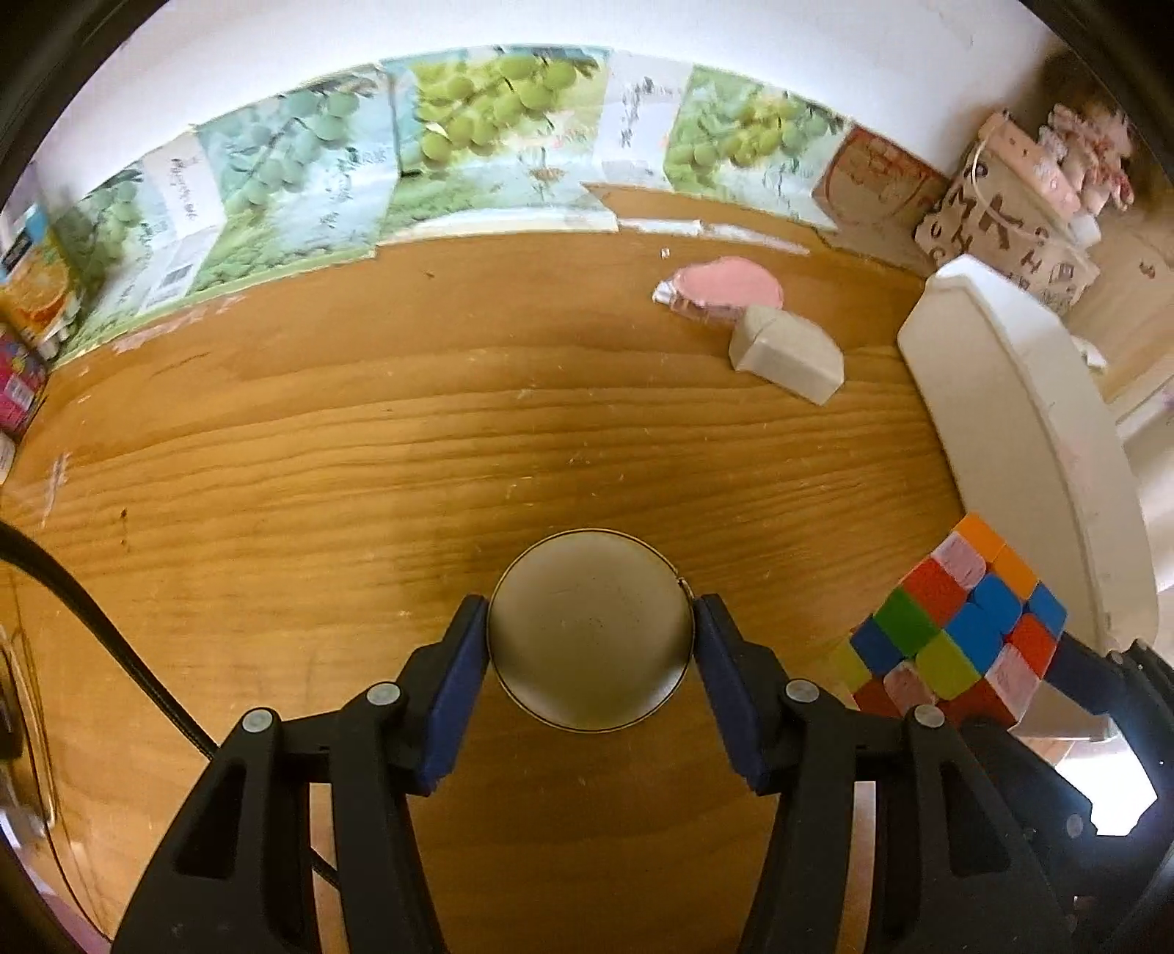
Input: In this image, is the round compact located at column 591, row 631 narrower than 7 centimetres?
A. Yes B. No
Output: A
Input: Between the wooden table located at column 367, row 455 and the round compact located at column 591, row 631, what's closest to the camera?
A. the round compact B. the wooden table
Output: A
Input: If you stretched a string from the round compact located at column 591, row 631 straight to the wooden table located at column 367, row 455, how long would it be?
A. 12.5 centimetres B. 22.9 centimetres C. 42.0 centimetres
Output: A
